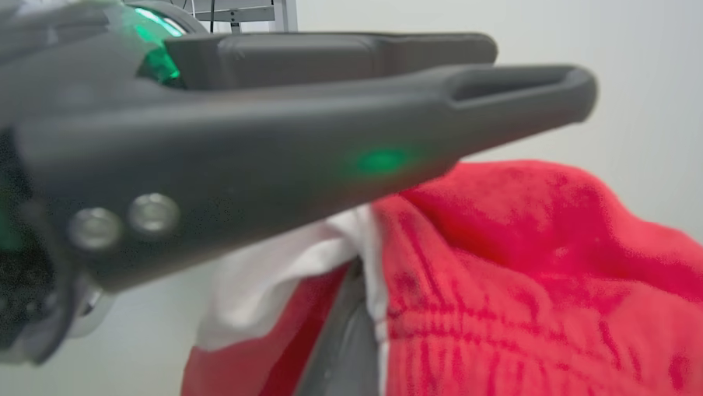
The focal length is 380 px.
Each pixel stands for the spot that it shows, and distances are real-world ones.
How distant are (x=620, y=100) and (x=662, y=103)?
0.05 meters

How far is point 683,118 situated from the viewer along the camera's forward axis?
0.41 metres

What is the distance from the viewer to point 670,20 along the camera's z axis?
0.39 metres

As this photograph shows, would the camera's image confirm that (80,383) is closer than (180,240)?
No

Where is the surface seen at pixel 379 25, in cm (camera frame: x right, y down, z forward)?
(4.6, -29.0, 64.0)

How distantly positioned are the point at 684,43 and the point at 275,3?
33.68 inches

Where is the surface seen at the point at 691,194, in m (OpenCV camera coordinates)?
(0.435, -0.005, 0.428)

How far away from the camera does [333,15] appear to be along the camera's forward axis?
2.264 feet

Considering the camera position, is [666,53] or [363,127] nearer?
[363,127]

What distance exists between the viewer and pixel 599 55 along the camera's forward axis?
452 millimetres

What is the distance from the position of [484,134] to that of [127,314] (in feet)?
3.70

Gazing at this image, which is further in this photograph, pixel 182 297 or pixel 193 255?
pixel 182 297

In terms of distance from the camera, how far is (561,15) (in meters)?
0.47

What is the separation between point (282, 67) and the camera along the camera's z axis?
0.302ft

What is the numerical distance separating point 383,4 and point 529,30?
24.5 centimetres

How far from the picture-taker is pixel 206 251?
0.06 m

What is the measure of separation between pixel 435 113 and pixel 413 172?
0.01 meters

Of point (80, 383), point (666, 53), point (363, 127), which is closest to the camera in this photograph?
point (363, 127)

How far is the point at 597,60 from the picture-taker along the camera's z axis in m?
0.45

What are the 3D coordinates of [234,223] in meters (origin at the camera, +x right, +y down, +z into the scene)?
(-0.018, 0.004, 0.062)

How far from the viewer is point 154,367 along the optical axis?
81.9cm

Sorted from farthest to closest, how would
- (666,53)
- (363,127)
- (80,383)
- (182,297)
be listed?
(182,297) > (80,383) > (666,53) > (363,127)

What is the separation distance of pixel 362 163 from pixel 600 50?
0.53m
